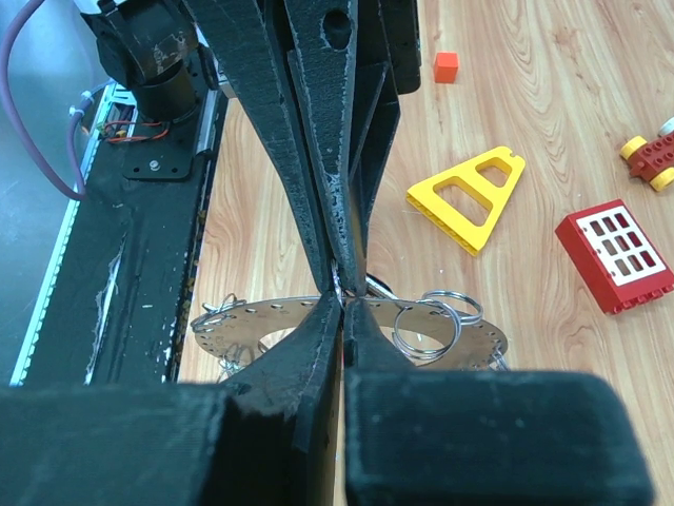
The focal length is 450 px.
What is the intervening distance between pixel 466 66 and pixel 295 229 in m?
0.315

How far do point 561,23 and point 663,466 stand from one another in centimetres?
55.4

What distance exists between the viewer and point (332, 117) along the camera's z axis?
0.405 ft

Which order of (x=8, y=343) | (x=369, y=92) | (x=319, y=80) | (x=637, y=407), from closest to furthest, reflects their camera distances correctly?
(x=319, y=80), (x=369, y=92), (x=637, y=407), (x=8, y=343)

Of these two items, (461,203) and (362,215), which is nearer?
(362,215)

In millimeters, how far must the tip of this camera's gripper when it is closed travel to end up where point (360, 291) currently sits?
7

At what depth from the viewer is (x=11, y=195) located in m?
0.482

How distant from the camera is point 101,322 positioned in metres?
0.419

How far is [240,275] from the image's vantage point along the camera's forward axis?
441mm

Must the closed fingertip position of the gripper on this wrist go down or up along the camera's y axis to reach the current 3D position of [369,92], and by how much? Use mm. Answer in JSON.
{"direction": "up", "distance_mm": 71}

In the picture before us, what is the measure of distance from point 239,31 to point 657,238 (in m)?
0.495

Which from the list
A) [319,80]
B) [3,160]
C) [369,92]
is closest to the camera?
[319,80]

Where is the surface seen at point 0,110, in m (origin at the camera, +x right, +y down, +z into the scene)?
(-0.385, -0.164, 0.535)

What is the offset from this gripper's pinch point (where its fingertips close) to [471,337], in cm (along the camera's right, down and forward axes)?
(4.5, 1.3, 0.9)

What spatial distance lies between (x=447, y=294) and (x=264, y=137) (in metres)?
0.327

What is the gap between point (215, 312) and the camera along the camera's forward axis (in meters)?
0.167

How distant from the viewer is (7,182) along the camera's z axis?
0.489 meters

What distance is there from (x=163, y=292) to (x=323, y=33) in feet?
1.210

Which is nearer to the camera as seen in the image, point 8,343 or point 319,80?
point 319,80

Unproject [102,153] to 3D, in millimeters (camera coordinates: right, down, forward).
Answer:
(-255, -109, 505)

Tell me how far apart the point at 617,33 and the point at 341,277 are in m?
0.668

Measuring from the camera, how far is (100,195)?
479mm

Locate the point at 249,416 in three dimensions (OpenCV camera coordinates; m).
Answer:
(-0.008, 0.015, 0.042)

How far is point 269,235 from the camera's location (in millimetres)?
460

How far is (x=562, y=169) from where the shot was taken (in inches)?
19.40

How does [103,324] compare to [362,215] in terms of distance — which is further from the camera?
[103,324]

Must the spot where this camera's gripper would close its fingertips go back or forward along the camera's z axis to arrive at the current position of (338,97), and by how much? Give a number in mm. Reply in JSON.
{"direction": "back", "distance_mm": 28}
